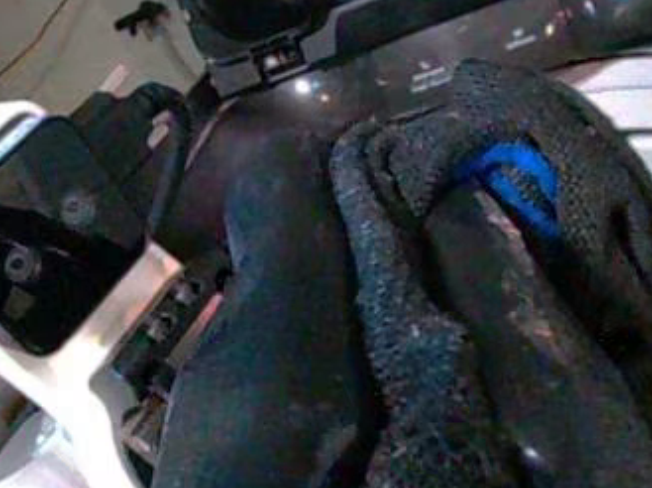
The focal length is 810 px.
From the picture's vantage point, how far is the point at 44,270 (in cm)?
16.9

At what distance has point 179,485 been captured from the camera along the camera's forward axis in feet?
0.196

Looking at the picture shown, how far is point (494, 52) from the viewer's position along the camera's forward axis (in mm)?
721

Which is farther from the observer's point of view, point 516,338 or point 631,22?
point 631,22

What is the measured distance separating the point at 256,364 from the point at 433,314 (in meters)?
0.015

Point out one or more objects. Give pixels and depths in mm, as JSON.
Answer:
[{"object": "cloth", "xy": [510, 252], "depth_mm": 74}]

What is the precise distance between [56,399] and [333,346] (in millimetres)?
133

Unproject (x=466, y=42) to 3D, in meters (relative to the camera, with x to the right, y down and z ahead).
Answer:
(0.129, -0.186, 0.727)

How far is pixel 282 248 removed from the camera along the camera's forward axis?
7.1 centimetres

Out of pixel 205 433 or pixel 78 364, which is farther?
pixel 78 364

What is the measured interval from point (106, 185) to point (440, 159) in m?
0.119

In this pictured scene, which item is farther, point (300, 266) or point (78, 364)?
point (78, 364)

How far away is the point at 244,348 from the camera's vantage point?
0.209ft

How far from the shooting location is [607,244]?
84 mm

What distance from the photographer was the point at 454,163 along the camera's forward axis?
82 millimetres

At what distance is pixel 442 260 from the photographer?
0.073m

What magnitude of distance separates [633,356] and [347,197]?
3.7cm

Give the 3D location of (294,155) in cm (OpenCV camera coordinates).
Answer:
(-0.3, -0.9, 8.5)
